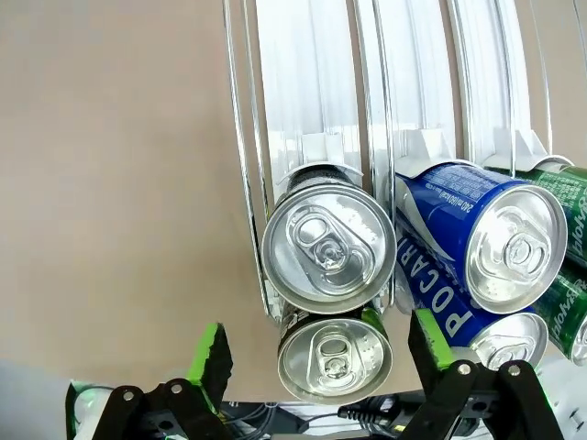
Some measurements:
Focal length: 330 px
Query: Need depth of the spot at pixel (380,383) from the camera.
Result: About 14.1 centimeters.
Query: Estimate the distance between the camera and the spot at pixel (168,416).
Result: About 8.8 centimeters.
Query: Which is nearer to us in this shot, the spot at pixel (538,228) or the spot at pixel (347,100)?
Result: The spot at pixel (538,228).
Query: distance between the spot at pixel (380,383) and the spot at pixel (538,228)?
Result: About 9.8 centimeters.
